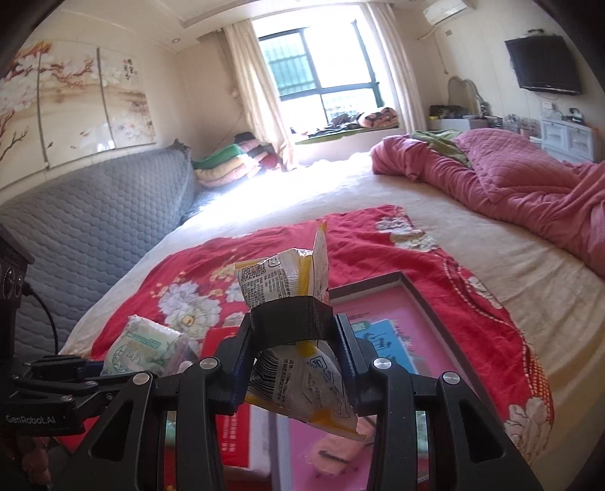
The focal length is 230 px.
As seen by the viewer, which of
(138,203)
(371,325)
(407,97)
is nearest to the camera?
(371,325)

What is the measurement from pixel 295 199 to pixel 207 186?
3.933 feet

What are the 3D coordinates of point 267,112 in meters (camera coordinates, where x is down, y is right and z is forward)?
(-1.676, -0.356, 2.288)

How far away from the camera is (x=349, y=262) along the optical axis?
1.580 feet

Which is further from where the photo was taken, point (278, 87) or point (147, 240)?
point (278, 87)

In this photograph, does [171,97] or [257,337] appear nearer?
[257,337]

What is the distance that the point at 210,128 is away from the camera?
246.6cm

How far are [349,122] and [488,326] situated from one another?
11.004 ft

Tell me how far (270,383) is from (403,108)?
10.437 feet

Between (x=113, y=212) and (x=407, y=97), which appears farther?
(x=407, y=97)

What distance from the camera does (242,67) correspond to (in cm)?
200.0

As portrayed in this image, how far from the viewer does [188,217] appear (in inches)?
54.60

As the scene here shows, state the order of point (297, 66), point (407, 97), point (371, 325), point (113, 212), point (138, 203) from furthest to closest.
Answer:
point (297, 66) > point (407, 97) > point (138, 203) > point (113, 212) > point (371, 325)

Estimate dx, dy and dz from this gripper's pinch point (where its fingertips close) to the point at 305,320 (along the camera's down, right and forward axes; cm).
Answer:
(-1.1, 0.2, -3.4)

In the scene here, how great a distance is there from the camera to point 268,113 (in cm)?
229.7

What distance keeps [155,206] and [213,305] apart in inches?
42.48

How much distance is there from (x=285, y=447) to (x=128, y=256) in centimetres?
110.1

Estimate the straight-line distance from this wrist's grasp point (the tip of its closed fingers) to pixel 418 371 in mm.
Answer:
206

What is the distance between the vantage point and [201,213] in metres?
1.35

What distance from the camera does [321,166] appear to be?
1.70 meters

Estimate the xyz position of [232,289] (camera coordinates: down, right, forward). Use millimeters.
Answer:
(70, -151, 524)

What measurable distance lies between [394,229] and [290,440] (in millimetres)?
521

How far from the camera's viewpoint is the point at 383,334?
0.30m

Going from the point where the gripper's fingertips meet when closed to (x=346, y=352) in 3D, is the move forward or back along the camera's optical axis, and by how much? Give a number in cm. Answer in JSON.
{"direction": "back", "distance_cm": 4.3}

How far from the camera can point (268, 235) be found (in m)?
0.72

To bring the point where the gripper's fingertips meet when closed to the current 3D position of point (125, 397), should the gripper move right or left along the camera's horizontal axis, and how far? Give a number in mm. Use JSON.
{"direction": "left", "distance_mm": 58}

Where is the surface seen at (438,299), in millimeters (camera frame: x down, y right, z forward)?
(65, 221, 318)
